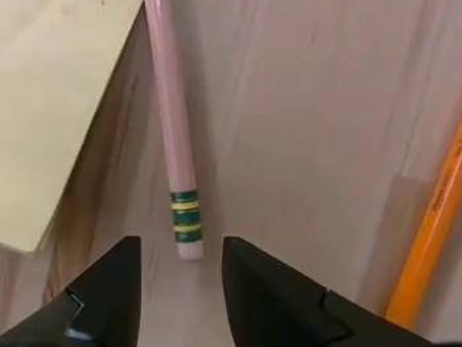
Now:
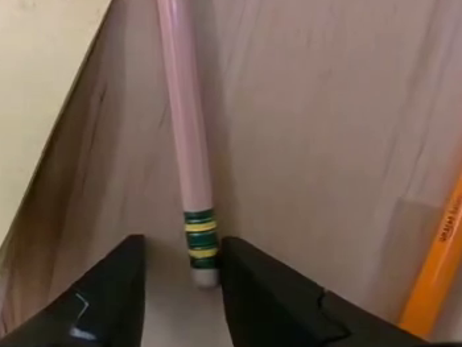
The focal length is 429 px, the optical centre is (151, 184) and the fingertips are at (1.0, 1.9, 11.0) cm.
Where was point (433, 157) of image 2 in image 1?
[426, 135]
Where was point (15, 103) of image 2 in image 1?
[61, 94]
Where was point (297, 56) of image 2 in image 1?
[303, 48]
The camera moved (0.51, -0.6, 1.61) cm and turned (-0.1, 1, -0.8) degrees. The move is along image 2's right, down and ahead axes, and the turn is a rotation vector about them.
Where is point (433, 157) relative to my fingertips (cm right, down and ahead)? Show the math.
Same point in image 1: (426, 135)
Lens distortion: small
With the camera's turn undone = (426, 135) rotated by (0.1, -1, 0.8) degrees = (416, 139)
Parallax in y = 139 - 157 = -18 px
Pixels from centre = 139 - 184 = -45 px
Depth = (focal length × move down - pixels from centre × move ahead) / parallax = (429 × (-0.6) - (-45) × 1.61) / (-18) = (-257.4 - (-72.45)) / (-18) = -184.95 / (-18) = 10.3 cm
Right of the camera = (x - centre x) × depth / focal length = (433 - 151) × 10.3 / 429 = 6.8 cm
Down from the camera = (y - centre y) × depth / focal length = (157 - 184) × 10.3 / 429 = -0.6 cm
Offset = (right, down, depth) - fingertips = (6.8, -0.6, 10.3) - (1.0, 1.9, 11.0) = (5.8, -2.5, -0.7) cm
Between the fingers? no
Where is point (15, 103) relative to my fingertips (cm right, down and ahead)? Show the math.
Same point in image 1: (61, 94)
Lens distortion: small
With the camera's turn undone = (61, 94) rotated by (0.1, -1, 0.8) degrees = (54, 92)
Parallax in x = 54 - 15 = 39 px
Pixels from centre = 54 - 151 = -97 px
Depth = (focal length × move right - pixels from centre × move ahead) / parallax = (429 × 0.51 - (-97) × 1.61) / 39 = (218.79 - (-156.17)) / 39 = 374.96 / 39 = 9.6 cm
Right of the camera = (x - centre x) × depth / focal length = (15 - 151) × 9.6 / 429 = -3.0 cm
Down from the camera = (y - centre y) × depth / focal length = (103 - 184) × 9.6 / 429 = -1.8 cm
Offset = (right, down, depth) - fingertips = (-3.0, -1.8, 9.6) - (1.0, 1.9, 11.0) = (-4.0, -3.7, -1.4) cm
Between the fingers? no
